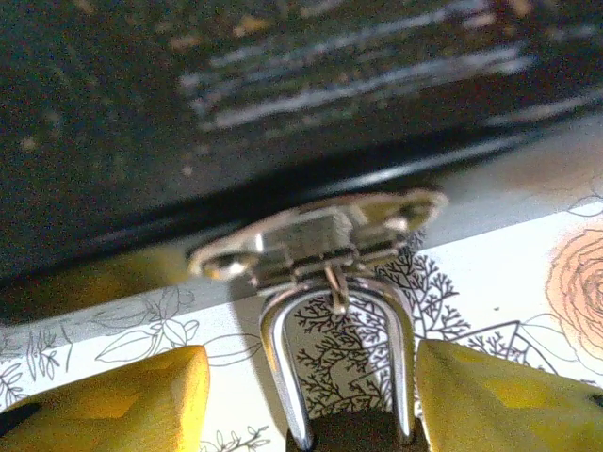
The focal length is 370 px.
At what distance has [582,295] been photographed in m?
0.101

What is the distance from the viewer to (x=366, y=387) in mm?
101

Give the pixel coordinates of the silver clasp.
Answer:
(320, 240)

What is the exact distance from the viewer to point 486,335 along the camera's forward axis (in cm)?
10.1

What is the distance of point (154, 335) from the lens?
108mm

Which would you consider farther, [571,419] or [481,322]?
[481,322]

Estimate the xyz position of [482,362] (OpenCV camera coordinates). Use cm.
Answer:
(3.6, 2.8, 7.5)

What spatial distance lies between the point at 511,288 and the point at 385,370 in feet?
0.139

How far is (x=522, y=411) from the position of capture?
2.41 inches

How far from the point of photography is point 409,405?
0.234 feet

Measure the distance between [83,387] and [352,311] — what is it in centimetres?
6.7

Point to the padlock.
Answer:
(399,377)

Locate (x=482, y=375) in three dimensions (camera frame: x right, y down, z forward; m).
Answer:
(0.034, 0.028, 0.070)

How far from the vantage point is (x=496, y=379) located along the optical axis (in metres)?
0.068

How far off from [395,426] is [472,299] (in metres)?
0.044

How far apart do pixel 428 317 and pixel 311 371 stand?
36 millimetres

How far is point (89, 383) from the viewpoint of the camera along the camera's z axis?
69 mm

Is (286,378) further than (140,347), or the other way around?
(140,347)
